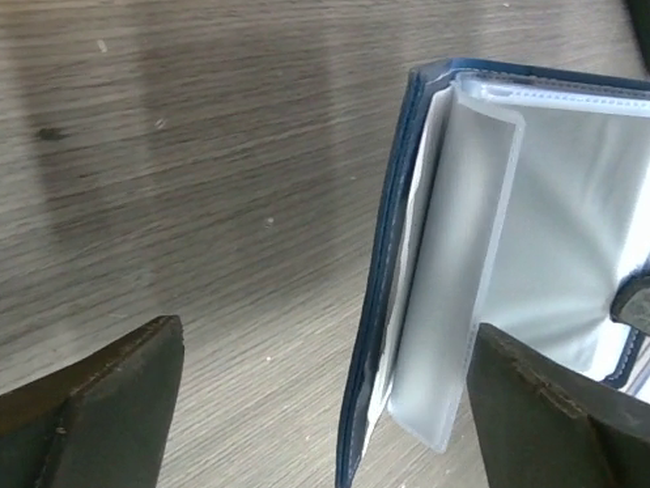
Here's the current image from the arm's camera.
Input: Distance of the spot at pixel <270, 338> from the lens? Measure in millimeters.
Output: Approx. 212 millimeters.
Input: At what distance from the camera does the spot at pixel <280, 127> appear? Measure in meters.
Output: Approx. 0.196 meters.
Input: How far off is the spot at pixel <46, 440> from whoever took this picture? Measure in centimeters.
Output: Approx. 7.8 centimeters.
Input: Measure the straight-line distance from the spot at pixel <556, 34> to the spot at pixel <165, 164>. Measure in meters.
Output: Approx. 0.266 meters.
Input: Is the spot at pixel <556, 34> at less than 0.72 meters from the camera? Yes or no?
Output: Yes.
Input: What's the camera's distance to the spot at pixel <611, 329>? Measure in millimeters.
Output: Approx. 182 millimeters.
